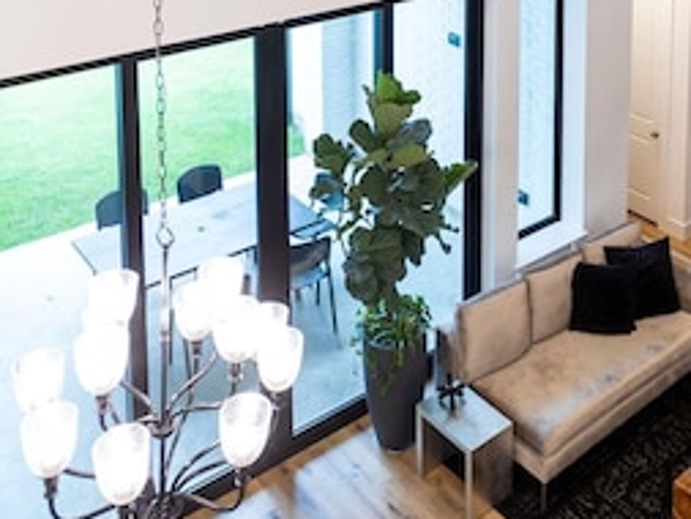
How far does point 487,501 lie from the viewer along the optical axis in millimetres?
6872

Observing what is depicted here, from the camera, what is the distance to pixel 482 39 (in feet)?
24.8

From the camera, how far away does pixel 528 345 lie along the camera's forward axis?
7.60 meters

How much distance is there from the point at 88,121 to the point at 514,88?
278 centimetres

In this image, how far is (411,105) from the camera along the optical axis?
6.65 m

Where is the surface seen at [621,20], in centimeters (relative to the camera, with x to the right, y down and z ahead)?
(183, -159, 831)

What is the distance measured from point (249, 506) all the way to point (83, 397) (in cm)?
106

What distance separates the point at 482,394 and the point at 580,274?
1.07 m

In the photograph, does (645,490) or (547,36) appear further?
(547,36)

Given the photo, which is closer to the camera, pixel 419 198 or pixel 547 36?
pixel 419 198

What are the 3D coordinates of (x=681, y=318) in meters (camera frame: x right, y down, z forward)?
(2.08, 0.37, 7.79)

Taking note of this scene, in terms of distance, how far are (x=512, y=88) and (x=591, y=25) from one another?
87cm

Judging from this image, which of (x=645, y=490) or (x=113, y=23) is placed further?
(x=645, y=490)

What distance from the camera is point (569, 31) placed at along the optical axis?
822 centimetres

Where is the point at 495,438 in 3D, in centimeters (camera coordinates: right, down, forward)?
(80, 95, 680)

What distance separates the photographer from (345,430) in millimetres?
7630

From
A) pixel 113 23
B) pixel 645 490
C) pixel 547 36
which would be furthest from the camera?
pixel 547 36

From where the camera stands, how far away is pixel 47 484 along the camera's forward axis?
3.73m

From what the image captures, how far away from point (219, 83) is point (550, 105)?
279 centimetres

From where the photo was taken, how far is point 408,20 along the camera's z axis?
286 inches

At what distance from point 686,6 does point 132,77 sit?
4.66m

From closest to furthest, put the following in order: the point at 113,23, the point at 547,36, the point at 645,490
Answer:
1. the point at 113,23
2. the point at 645,490
3. the point at 547,36

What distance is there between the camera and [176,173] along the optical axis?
652 cm
